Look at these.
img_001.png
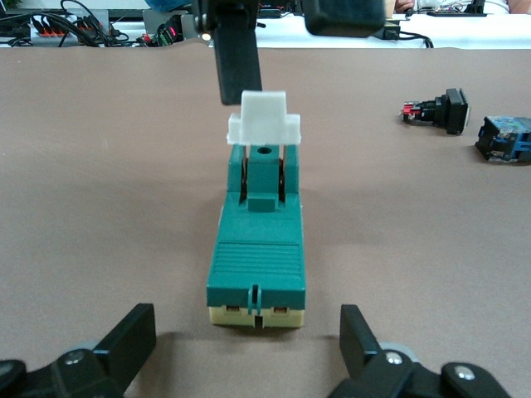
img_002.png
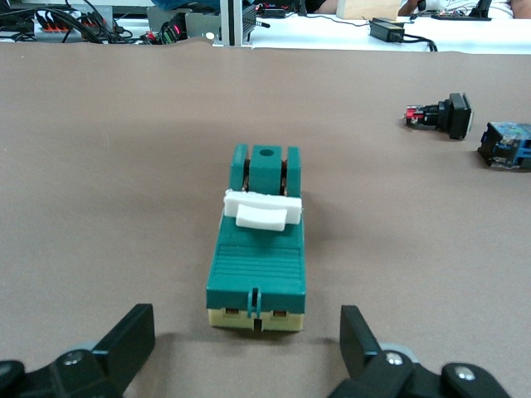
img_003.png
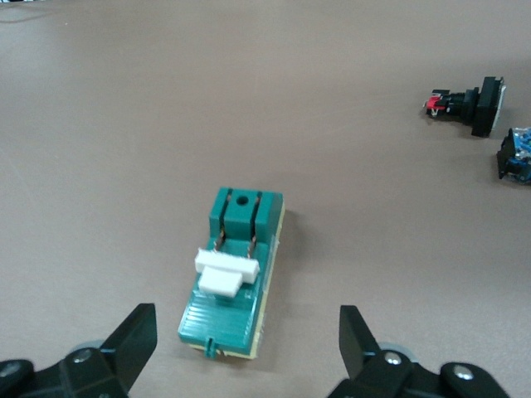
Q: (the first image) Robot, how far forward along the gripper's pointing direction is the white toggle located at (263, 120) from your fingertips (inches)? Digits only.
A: 0.9
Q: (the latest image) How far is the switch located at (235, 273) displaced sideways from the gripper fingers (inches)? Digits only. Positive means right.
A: -0.4
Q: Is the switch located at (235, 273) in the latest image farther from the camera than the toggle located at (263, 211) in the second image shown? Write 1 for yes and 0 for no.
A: 1
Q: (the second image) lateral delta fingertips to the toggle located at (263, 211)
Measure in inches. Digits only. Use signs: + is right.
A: 0.3
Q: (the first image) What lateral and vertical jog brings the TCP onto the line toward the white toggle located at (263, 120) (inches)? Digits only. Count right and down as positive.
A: (0.3, -4.2)
